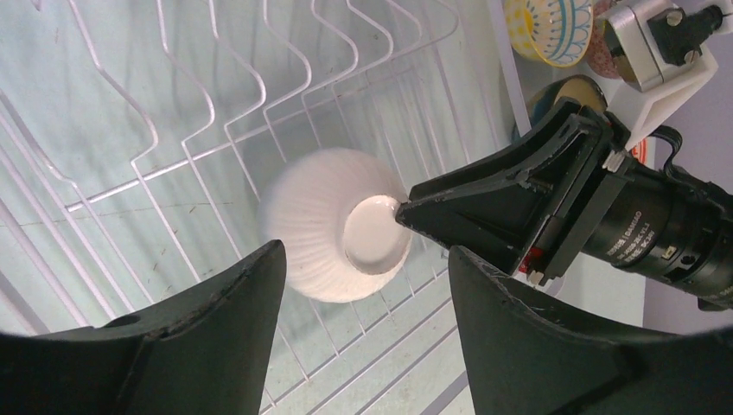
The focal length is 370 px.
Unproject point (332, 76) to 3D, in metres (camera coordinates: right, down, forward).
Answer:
(-0.030, -0.111, 0.312)

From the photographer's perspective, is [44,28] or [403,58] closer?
[44,28]

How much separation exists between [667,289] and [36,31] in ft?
2.98

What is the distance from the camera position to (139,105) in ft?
0.79

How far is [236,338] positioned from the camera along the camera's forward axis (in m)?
0.10

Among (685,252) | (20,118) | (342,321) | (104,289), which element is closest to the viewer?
(685,252)

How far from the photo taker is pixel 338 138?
32.0 centimetres

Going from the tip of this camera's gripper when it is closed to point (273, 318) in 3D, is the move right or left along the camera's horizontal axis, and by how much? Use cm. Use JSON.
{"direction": "left", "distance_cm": 3.2}

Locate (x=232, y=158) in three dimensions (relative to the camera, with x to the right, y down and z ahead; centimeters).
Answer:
(-10.1, -3.7, 27.6)

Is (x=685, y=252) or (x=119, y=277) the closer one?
(x=685, y=252)

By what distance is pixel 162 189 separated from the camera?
25.3cm

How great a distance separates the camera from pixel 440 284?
0.40 m

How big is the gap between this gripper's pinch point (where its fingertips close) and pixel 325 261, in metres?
0.09

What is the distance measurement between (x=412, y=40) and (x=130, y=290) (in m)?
0.31

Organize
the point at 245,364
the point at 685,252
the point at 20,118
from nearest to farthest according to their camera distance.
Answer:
the point at 245,364
the point at 685,252
the point at 20,118

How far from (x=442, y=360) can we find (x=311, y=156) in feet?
0.95

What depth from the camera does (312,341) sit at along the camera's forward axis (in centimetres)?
32.3

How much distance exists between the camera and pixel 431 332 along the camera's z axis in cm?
39.7

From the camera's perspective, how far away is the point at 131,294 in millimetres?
248

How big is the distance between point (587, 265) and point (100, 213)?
1.959 feet

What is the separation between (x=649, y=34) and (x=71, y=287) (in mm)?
345

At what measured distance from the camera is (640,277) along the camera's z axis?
65.1cm

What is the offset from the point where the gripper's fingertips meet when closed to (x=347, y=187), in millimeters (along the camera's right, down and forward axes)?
(-11, -31, 84)

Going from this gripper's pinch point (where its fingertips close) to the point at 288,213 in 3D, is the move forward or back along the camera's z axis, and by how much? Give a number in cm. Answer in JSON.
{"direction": "forward", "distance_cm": 7.8}

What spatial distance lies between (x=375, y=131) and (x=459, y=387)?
11.83 inches

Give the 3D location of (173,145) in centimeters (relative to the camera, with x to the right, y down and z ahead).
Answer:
(-13.4, -4.3, 25.4)

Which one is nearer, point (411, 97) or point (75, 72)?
point (75, 72)
